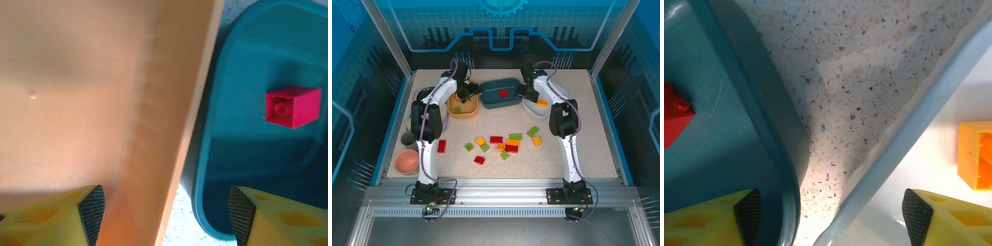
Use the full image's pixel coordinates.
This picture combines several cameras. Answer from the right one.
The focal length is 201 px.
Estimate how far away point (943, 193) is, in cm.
12.5
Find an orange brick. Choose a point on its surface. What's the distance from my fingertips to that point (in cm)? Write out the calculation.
Where the fingertips would meet: pixel (831, 199), depth ≈ 9.3 cm
Orange brick: pixel (975, 155), depth ≈ 10.0 cm
Forward = object depth − fingertip depth = 10.0 − 9.3 = 0.7 cm
Right of the fingertips ≈ 7.2 cm
Down from the fingertips ≈ -1.9 cm
Straight-line distance = √(forward² + right² + down²) = √(0.7² + 7.2² + (-1.9)²) = 7.5 cm
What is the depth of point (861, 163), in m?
0.131
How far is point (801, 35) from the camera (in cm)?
12.0
